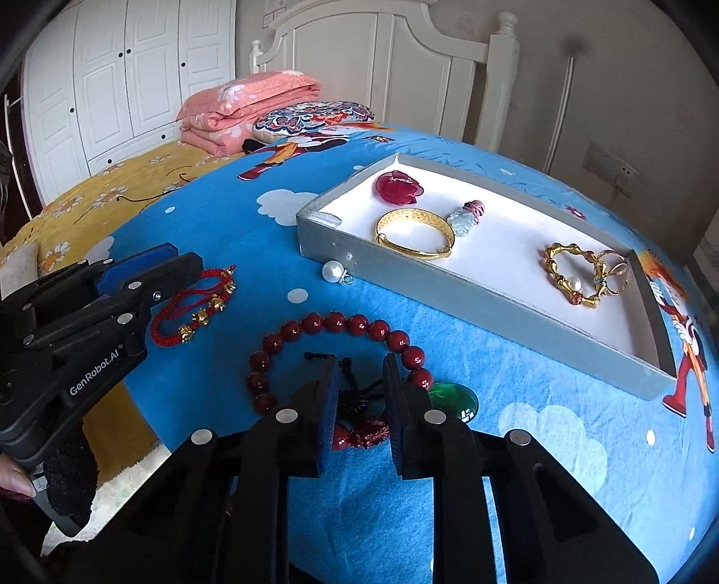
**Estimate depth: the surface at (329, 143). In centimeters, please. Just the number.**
38.0

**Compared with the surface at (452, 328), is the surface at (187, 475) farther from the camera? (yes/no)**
No.

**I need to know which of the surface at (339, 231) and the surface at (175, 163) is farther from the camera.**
surface at (175, 163)

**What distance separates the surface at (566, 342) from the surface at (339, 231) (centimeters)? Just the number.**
14.6

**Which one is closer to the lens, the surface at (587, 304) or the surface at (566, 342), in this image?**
surface at (566, 342)

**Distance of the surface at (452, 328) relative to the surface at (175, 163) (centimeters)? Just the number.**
121.6

